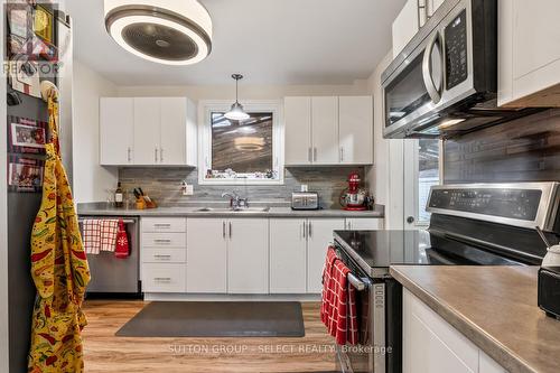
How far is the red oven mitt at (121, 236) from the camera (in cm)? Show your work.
Edge pixels: (123, 220), (118, 257)
Physical size ≈ 36.7 cm
Apparent size = √((123 - 118)² + (257 - 220)²) = 37 px
Focal length ≈ 310 px
Distance = focal length · physical size / apparent size = 310 · 36.7 / 37 = 307.5 cm
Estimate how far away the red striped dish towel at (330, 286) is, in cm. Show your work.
Edge pixels: (332, 244), (325, 325)
Physical size ≈ 39.2 cm
Apparent size = √((332 - 325)² + (325 - 244)²) = 81 px
Distance = focal length · physical size / apparent size = 310 · 39.2 / 81 = 150.0 cm
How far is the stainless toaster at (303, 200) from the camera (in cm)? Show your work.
Edge pixels: (291, 201), (319, 200)
Physical size ≈ 30.0 cm
Apparent size = √((319 - 291)² + (201 - 200)²) = 28 px
Distance = focal length · physical size / apparent size = 310 · 30.0 / 28 = 332.1 cm
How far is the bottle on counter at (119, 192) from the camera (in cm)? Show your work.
Edge pixels: (119, 181), (119, 207)
Physical size ≈ 30.3 cm
Apparent size = 207 - 181 = 26 px
Distance = focal length · physical size / apparent size = 310 · 30.3 / 26 = 361.3 cm
